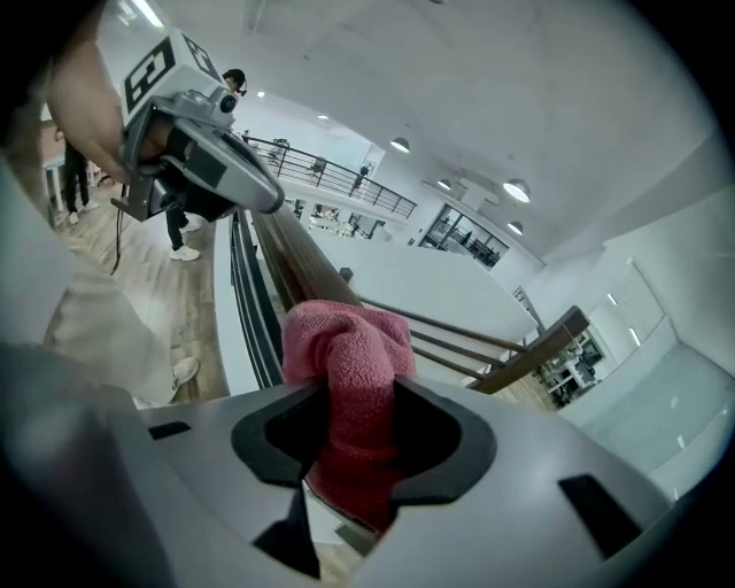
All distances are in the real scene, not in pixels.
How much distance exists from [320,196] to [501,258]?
23.648 feet

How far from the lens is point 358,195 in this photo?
6.584 metres

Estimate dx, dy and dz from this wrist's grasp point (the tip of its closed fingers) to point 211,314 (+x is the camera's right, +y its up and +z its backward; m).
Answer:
(-1.110, -0.111, -0.937)

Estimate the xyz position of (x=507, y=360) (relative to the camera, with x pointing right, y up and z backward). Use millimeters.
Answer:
(1219, -581, -1188)

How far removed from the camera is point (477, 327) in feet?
4.561

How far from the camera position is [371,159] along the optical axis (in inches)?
237.41

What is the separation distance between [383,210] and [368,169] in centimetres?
192.2

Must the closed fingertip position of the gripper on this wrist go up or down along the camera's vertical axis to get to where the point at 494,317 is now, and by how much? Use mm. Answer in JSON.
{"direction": "down", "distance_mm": 167}

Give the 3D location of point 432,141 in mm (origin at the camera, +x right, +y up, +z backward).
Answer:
(2367, 5186, -4704)

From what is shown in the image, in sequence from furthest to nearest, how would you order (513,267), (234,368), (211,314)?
(513,267) → (211,314) → (234,368)

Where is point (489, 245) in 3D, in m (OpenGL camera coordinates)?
(5.338, 1.981, -6.346)

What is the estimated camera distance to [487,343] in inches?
51.40

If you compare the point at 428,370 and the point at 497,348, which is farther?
the point at 428,370

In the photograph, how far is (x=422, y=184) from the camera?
24.979 ft

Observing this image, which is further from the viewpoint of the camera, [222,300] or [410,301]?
[410,301]

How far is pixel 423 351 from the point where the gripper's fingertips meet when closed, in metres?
1.863

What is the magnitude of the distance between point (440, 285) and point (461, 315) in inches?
13.76

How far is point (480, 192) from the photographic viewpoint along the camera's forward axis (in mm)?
4767

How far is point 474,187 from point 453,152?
1.422 m

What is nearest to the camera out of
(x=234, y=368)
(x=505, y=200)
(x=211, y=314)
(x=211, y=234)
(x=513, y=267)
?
(x=234, y=368)

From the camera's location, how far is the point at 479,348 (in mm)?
1361

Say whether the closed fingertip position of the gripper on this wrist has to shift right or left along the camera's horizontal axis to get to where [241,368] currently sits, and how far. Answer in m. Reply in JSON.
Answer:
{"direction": "left", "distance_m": 0.707}

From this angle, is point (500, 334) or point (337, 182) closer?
point (500, 334)

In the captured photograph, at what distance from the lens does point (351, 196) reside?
20.597 ft

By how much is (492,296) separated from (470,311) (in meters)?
0.235

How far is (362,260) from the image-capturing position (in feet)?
7.907

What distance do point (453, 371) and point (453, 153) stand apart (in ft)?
21.886
